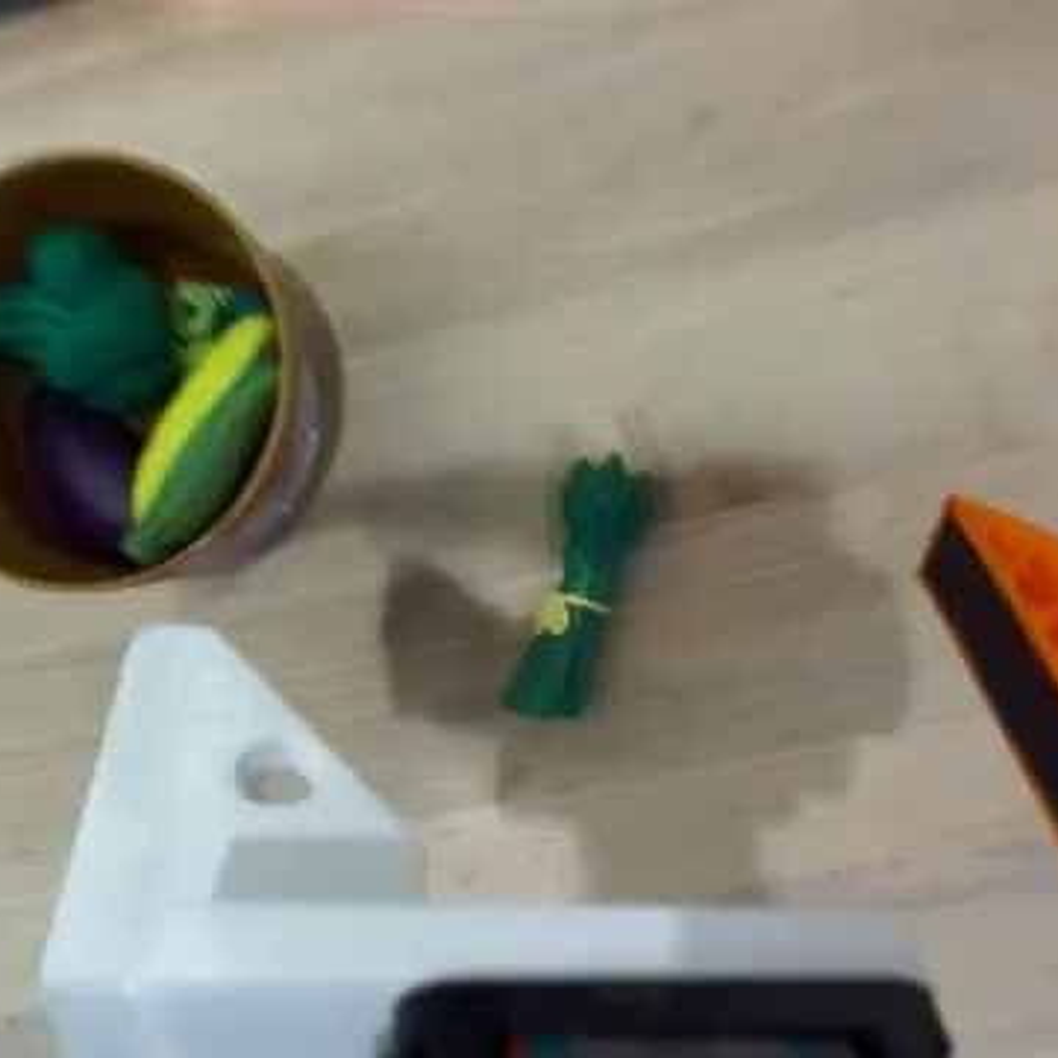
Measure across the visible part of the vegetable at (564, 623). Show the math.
Physical span: about 10.2 cm
Edge pixels: (534, 716), (621, 457)
Span in the image = sqrt((621 - 534)^2 + (716 - 457)^2) = 273 px
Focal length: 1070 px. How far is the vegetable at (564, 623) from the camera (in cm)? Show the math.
Depth = focal length * physical span / span in the image = 1070 * 10.2 / 273 = 40.0 cm
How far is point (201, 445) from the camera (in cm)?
35.6
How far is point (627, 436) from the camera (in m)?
0.422
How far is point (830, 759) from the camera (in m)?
0.397
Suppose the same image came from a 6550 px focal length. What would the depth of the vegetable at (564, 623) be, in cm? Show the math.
Depth = focal length * physical span / span in the image = 6550 * 10.2 / 273 = 244.7 cm
